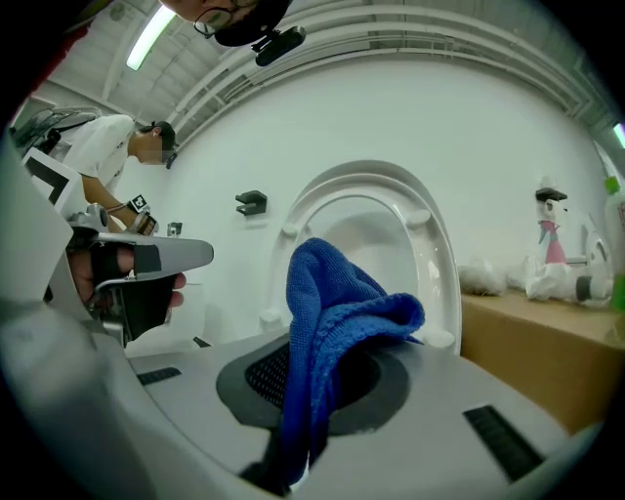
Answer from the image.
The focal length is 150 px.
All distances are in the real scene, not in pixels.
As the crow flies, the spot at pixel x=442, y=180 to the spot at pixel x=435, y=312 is 66 cm.
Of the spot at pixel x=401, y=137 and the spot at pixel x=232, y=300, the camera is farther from the spot at pixel x=232, y=300.
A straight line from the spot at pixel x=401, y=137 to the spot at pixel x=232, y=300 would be 137 cm long.
